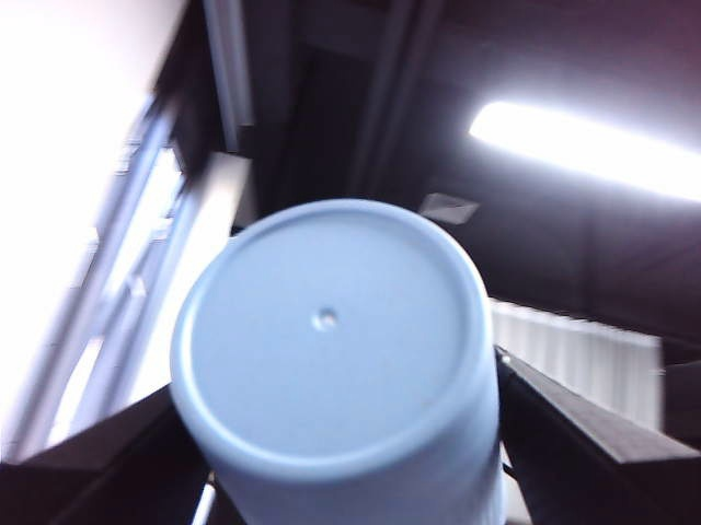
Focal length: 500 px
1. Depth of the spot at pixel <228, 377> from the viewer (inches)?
about 3.4 inches
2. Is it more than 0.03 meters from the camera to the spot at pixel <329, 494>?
yes
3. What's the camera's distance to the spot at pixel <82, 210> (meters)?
about 1.395 meters
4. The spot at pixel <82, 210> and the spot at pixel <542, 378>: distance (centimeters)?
about 153.0 centimeters
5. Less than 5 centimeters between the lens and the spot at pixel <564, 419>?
no
